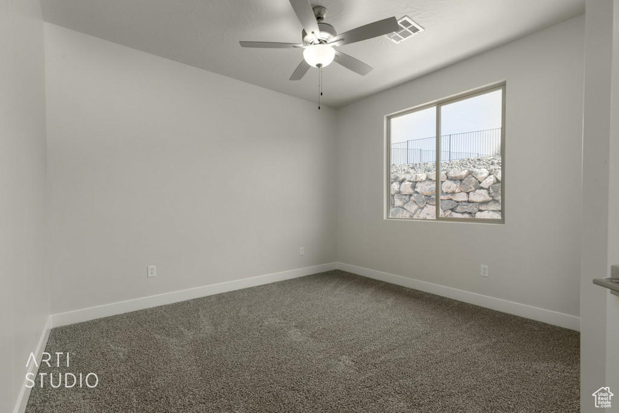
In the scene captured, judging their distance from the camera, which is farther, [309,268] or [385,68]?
[309,268]

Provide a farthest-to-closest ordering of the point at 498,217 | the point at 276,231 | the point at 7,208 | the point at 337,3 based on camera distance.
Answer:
the point at 276,231 → the point at 498,217 → the point at 337,3 → the point at 7,208

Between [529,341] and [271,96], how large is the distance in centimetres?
377

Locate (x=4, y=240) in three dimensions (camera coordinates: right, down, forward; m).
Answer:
(-1.33, 0.15, 1.24)

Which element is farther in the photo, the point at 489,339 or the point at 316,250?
the point at 316,250

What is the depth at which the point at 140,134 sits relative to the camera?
288cm

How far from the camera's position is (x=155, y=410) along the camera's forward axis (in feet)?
4.72

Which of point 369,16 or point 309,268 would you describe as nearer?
point 369,16

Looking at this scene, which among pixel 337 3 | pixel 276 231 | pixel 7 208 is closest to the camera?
pixel 7 208

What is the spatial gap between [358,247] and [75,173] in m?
3.48

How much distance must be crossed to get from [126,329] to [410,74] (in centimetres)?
392

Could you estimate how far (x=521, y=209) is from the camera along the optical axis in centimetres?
266

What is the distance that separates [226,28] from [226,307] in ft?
8.62

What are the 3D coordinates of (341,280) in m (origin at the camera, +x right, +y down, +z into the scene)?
(0.45, 1.04, 3.96)

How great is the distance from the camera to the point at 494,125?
2918 millimetres

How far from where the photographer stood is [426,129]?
3.59 meters

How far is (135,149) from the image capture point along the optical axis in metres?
2.85

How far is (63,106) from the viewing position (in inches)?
97.8

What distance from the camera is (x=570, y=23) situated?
235 centimetres

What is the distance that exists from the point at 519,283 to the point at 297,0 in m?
3.01

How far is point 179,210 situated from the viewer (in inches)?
123

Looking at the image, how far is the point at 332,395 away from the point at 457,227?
235 cm

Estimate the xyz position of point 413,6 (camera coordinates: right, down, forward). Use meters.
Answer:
(0.81, -1.56, 2.22)
